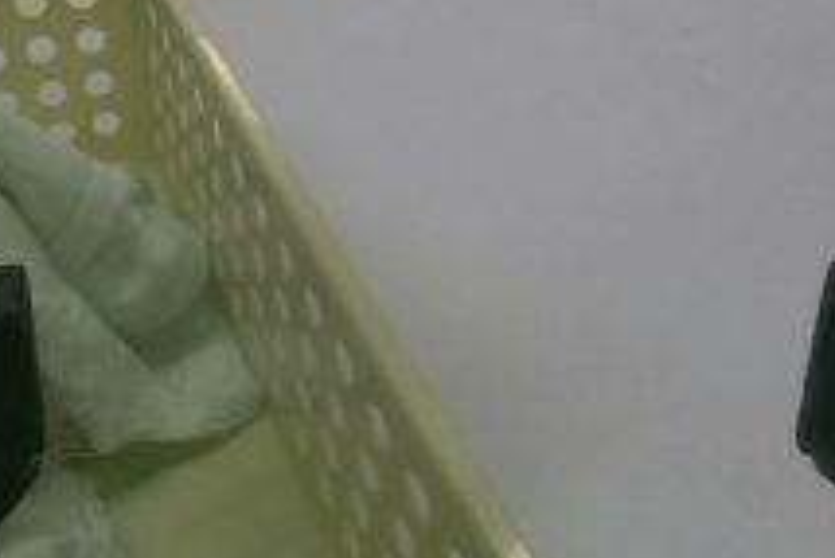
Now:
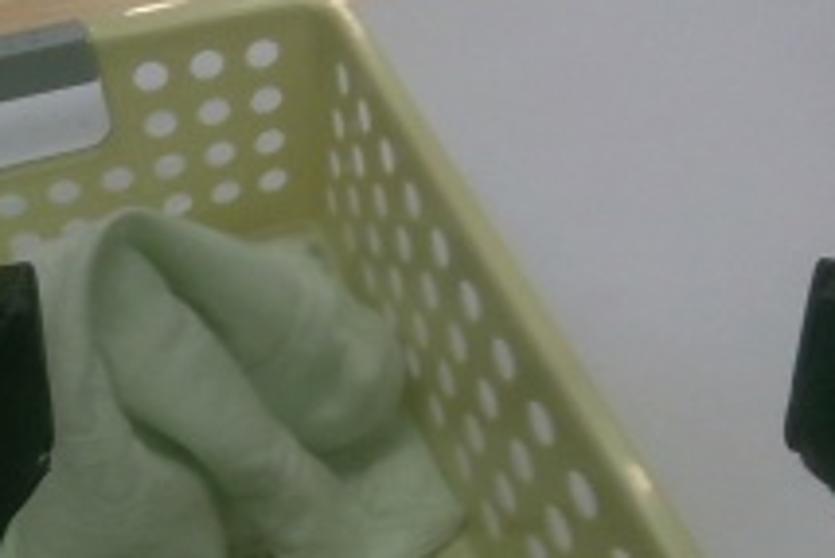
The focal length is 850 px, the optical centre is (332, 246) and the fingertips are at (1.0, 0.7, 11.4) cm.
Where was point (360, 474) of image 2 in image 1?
[170, 366]
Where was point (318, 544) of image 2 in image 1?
[104, 395]
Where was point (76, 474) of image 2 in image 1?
out of view
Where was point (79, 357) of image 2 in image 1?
out of view
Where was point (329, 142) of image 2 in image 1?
[151, 81]
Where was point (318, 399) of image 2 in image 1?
[119, 282]
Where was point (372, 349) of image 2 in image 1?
[168, 237]
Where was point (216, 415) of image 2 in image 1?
out of view
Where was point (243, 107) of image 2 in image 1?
[70, 47]
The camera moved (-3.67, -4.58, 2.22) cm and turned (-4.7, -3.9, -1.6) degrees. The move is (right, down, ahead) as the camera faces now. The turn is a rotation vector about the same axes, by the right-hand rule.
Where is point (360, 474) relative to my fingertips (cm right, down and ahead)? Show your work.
Same point in image 1: (170, 366)
Lens distortion: small
With the camera's turn undone = (170, 366) rotated by (4.7, 3.9, 1.6) degrees = (228, 291)
Parallax in y = 291 - 474 = -183 px
Pixels from centre = 291 - 246 = 45 px
Depth = (focal length · move down - pixels from centre · move ahead) / parallax = (850 · (-4.58) - 45 · 2.22) / (-183) = (-3893 - 99.9) / (-183) = -3992.9 / (-183) = 21.8 cm
Right of the camera = (x - centre x) · depth / focal length = (360 - 332) · 21.8 / 850 = 0.7 cm
Down from the camera = (y - centre y) · depth / focal length = (474 - 246) · 21.8 / 850 = 5.8 cm
From the fingertips = (right, down, depth) - fingertips = (0.7, 5.8, 21.8) - (1.0, 0.7, 11.4) = (-0.3, 5.1, 10.4) cm
If I closed now, would that point be between the fingertips? no
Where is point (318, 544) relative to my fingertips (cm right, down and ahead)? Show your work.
Same point in image 1: (104, 395)
Lens distortion: small
With the camera's turn undone = (104, 395) rotated by (4.7, 3.9, 1.6) degrees = (164, 317)
Parallax in y = 317 - 544 = -227 px
Pixels from centre = 317 - 246 = 71 px
Depth = (focal length · move down - pixels from centre · move ahead) / parallax = (850 · (-4.58) - 71 · 2.22) / (-227) = (-3893 - 157.62) / (-227) = -4050.62 / (-227) = 17.8 cm
Right of the camera = (x - centre x) · depth / focal length = (318 - 332) · 17.8 / 850 = -0.3 cm
Down from the camera = (y - centre y) · depth / focal length = (544 - 246) · 17.8 / 850 = 6.2 cm
From the fingertips = (right, down, depth) - fingertips = (-0.3, 6.2, 17.8) - (1.0, 0.7, 11.4) = (-1.3, 5.5, 6.4) cm
If I closed now, would that point be between the fingertips? no
